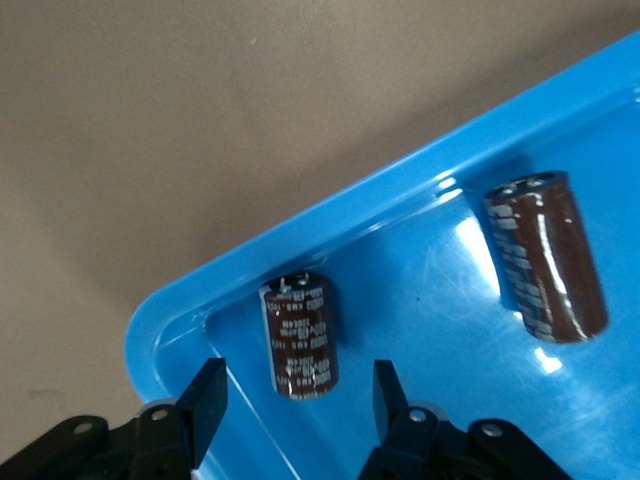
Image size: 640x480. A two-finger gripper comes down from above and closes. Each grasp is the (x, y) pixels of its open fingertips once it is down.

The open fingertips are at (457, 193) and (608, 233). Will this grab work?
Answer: No

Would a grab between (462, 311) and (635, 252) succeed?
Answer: Yes

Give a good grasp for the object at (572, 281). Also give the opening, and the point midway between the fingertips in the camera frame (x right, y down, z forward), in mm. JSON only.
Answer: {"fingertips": [[474, 274], [600, 230]], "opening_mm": 52, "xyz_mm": [88, 3, 160]}

